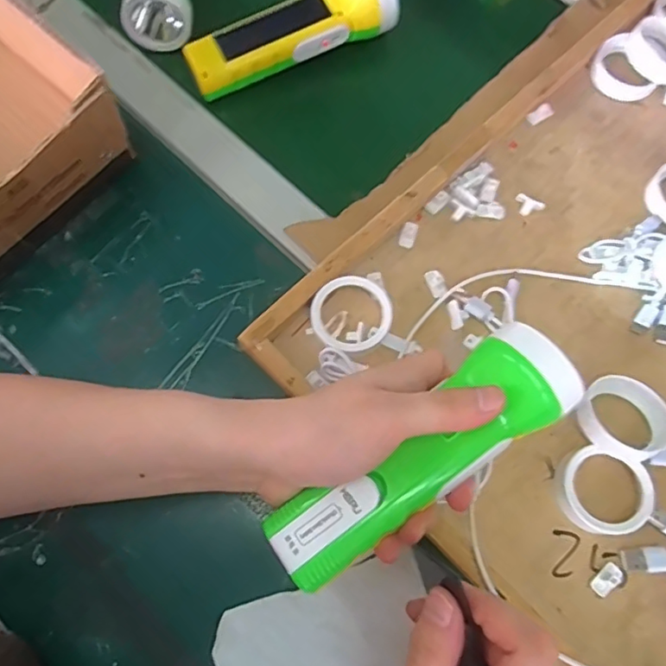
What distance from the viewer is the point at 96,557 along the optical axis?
334 mm

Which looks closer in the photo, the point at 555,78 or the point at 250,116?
the point at 555,78

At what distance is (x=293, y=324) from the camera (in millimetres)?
380

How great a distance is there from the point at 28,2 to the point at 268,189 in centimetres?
25.0

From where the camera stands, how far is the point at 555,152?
1.446 ft

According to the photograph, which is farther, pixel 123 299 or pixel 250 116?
pixel 250 116

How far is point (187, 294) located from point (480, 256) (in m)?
0.210

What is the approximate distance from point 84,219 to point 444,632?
351 millimetres

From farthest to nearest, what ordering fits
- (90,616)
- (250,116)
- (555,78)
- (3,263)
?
(250,116), (555,78), (3,263), (90,616)

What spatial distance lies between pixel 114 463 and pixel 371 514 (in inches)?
5.10

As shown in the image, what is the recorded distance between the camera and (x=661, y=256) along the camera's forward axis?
0.405 metres

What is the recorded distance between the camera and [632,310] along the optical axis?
1.317 ft

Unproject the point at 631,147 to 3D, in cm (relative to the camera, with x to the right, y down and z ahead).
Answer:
(22.8, -14.2, 44.8)

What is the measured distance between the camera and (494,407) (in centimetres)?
26.5

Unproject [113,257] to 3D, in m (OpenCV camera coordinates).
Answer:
(-0.158, -0.054, 0.392)

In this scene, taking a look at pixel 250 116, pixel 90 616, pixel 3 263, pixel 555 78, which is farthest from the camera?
pixel 250 116

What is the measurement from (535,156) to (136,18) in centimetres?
32.6

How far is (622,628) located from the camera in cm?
33.3

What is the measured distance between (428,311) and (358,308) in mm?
47

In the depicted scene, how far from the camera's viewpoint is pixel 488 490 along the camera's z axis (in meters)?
0.351

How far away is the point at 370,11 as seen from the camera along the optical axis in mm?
443

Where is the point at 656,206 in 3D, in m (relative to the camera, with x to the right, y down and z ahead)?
(0.234, -0.092, 0.426)

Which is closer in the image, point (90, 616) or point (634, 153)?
point (90, 616)
